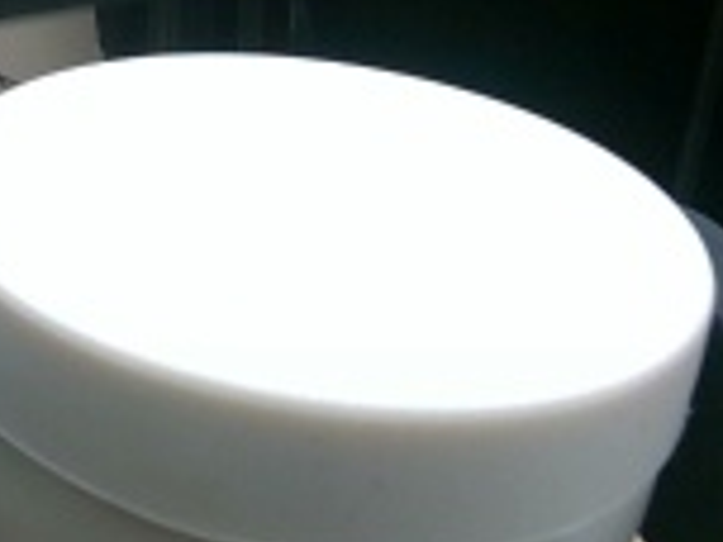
State how much farther from the camera the surface at column 321, row 116 is than the surface at column 154, row 254.
[A] 9.7cm [B] 5.0cm [C] 2.6cm [D] 1.3cm
-> C
State how much farther from the camera the surface at column 416, row 2 is than the surface at column 378, row 230.
[A] 122.1cm [B] 46.1cm [C] 75.0cm [D] 198.6cm
-> A
Depth of the surface at column 615, row 534 from the viewer?
[A] 14.0cm [B] 7.5cm [C] 4.0cm
-> B
Please report the distance between the lens and the surface at column 615, row 525.
[A] 15.0cm [B] 1.8cm [C] 3.6cm [D] 7.4cm
-> D
Say how far the surface at column 615, row 525 is from the surface at column 321, row 116.
[A] 2.6cm [B] 4.1cm
-> B
What's the depth to the surface at column 244, row 216?
[A] 14.8cm [B] 7.4cm [C] 29.7cm
-> B
